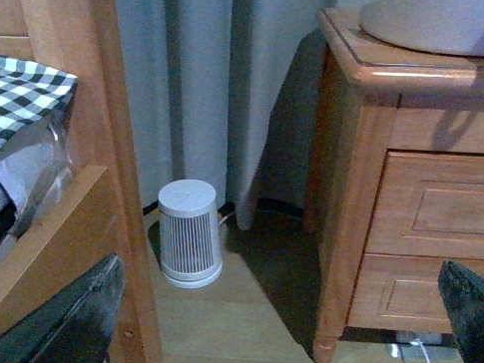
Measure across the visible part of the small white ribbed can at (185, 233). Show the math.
Actual size ≈ 11.8 cm
Opposite edges: (159, 235), (217, 232)
Size in pixels = √((217 - 159)² + (235 - 232)²) = 58 px
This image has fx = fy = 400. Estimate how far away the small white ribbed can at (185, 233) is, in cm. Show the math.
Distance = focal length · actual size / size in pixels = 400 · 11.8 / 58 = 81.4 cm
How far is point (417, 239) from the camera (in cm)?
47.5
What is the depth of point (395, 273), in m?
0.51
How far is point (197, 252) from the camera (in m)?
0.80
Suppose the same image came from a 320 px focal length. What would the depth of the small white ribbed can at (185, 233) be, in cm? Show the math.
Distance = focal length · actual size / size in pixels = 320 · 11.8 / 58 = 65.1 cm
